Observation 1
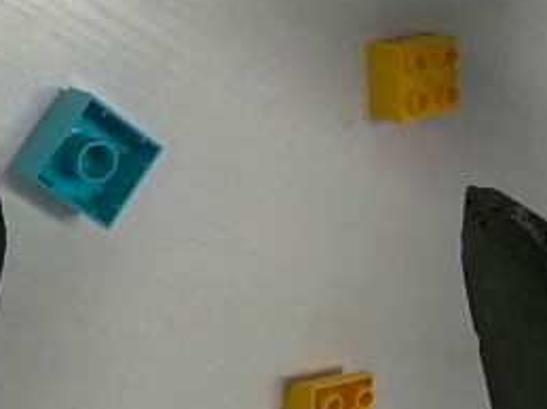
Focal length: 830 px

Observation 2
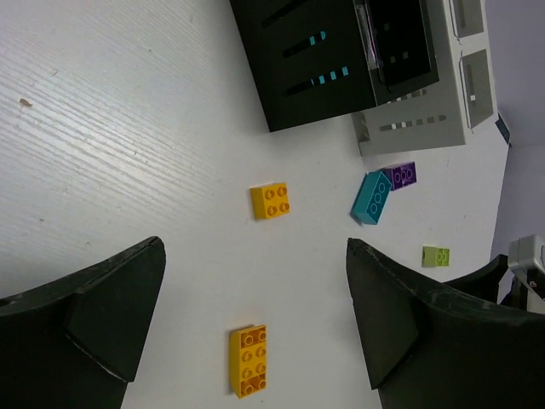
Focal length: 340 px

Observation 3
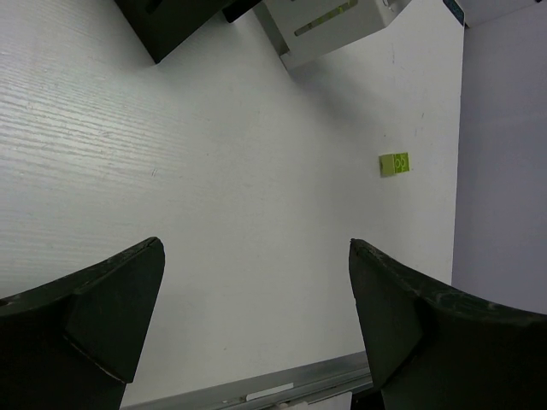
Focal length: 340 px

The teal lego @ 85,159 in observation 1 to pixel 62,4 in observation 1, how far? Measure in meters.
Around 0.050 m
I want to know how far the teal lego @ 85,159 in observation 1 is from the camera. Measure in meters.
Around 0.262 m
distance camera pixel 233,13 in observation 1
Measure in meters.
Around 0.295 m
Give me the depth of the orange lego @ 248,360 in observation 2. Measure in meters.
Around 0.314 m
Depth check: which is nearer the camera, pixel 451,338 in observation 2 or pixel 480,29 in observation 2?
Pixel 451,338 in observation 2
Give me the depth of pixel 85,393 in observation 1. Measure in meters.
Around 0.300 m
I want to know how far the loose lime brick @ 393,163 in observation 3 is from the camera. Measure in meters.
Around 0.509 m
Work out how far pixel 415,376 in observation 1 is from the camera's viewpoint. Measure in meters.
Around 0.394 m
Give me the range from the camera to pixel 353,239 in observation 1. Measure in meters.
Around 0.353 m
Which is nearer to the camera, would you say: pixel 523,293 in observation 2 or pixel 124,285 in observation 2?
Pixel 124,285 in observation 2
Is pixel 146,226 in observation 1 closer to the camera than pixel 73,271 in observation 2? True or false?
False
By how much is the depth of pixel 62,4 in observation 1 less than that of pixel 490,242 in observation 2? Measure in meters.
0.477 m
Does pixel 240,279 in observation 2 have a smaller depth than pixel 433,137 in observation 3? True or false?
True
